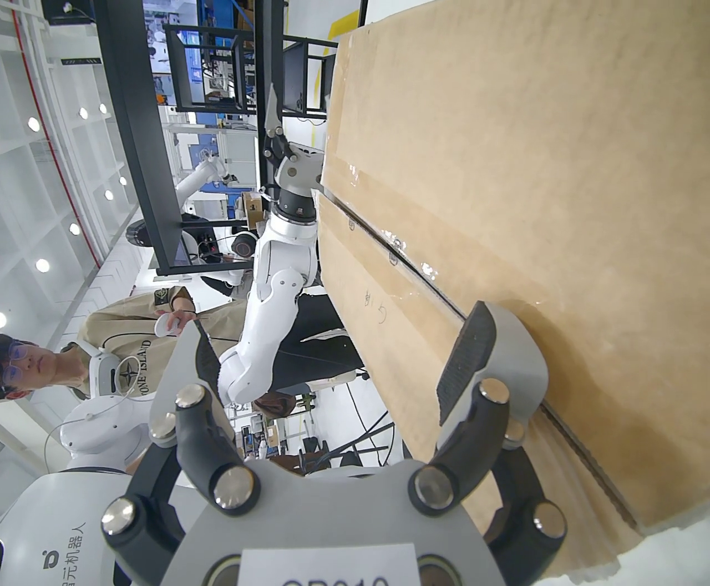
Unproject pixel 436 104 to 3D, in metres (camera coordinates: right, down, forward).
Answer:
(0.040, -0.084, 0.118)

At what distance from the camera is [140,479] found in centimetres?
6.7

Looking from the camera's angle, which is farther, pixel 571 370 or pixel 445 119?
pixel 445 119

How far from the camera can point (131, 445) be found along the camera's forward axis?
1.465ft

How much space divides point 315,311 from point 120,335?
2.110ft

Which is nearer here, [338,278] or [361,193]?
[361,193]

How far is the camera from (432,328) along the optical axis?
5.86 inches

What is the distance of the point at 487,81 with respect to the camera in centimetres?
9.6

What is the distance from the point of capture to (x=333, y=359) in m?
0.94

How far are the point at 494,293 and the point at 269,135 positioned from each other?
1.147 feet

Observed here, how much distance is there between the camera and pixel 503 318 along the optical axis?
0.288 feet

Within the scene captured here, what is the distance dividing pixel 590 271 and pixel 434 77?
4.21 inches

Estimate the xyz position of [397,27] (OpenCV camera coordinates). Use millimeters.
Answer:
(28, -147, 140)

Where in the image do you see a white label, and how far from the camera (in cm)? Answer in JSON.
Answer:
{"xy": [329, 565], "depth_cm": 4.5}

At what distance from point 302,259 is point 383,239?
26.2 cm

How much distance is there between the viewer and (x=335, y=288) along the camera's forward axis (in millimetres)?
293

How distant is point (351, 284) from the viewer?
9.86 inches

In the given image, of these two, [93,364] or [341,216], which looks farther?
[93,364]
